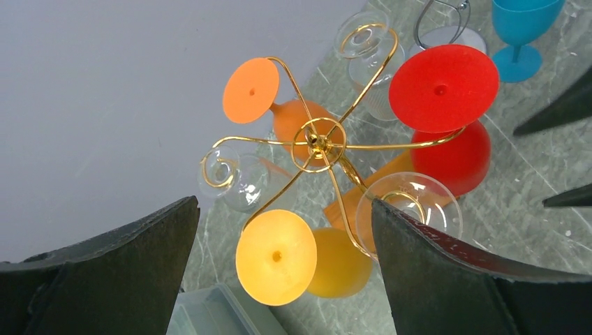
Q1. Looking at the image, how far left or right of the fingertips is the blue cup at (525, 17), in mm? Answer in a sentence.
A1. To line the gripper up with the blue cup at (525, 17), it needs to move 302 millimeters right.

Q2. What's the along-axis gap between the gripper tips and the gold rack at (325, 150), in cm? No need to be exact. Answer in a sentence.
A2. The approach depth from the fingertips to the gold rack at (325, 150) is about 12 centimeters.

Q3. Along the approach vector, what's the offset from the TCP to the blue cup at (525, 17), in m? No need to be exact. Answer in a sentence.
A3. Only counting the approach direction, the blue cup at (525, 17) is forward of the fingertip plane by 0.32 meters.

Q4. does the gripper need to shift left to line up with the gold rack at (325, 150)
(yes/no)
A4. no

